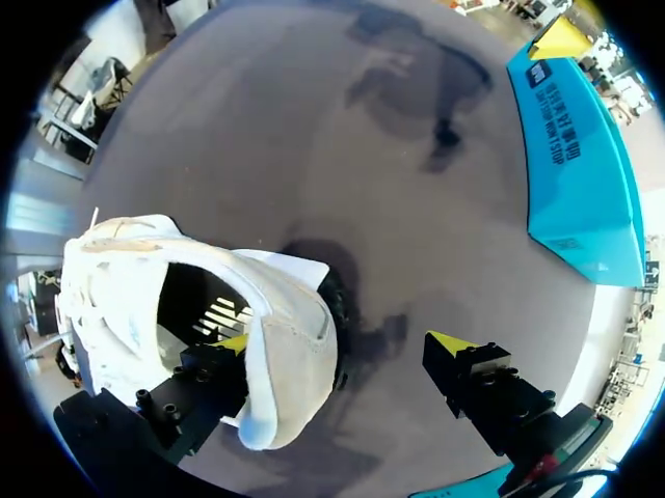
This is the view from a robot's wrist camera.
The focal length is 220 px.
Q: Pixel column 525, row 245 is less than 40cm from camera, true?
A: Yes
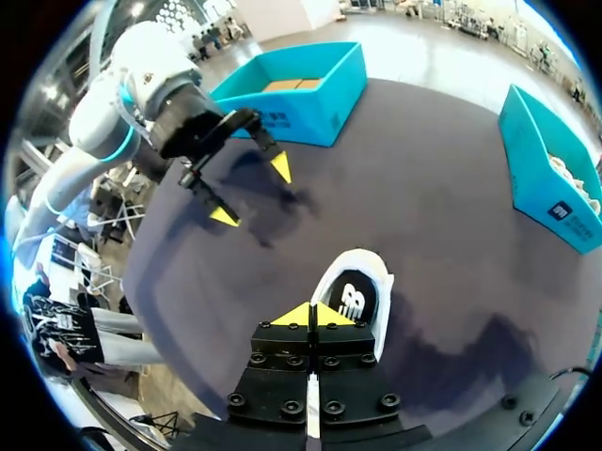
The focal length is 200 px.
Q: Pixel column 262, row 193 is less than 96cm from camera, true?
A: Yes
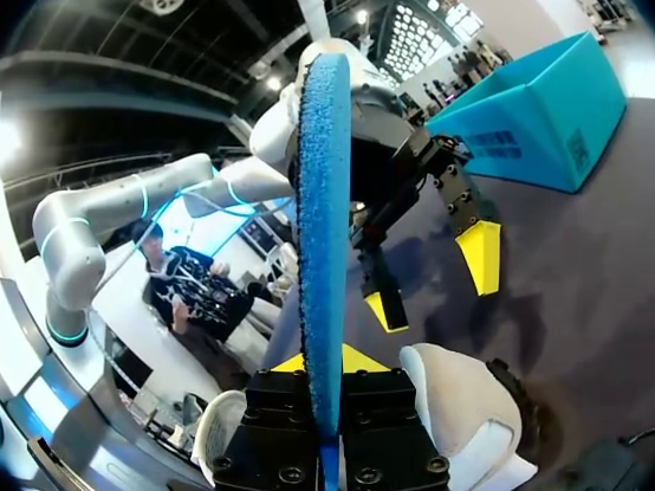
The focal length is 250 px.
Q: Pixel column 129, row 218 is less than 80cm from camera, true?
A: Yes
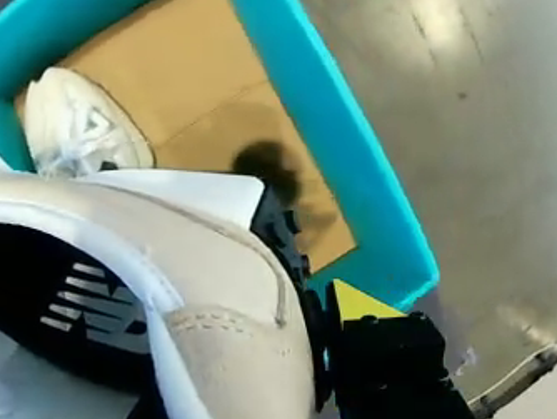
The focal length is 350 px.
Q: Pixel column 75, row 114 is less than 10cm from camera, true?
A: No
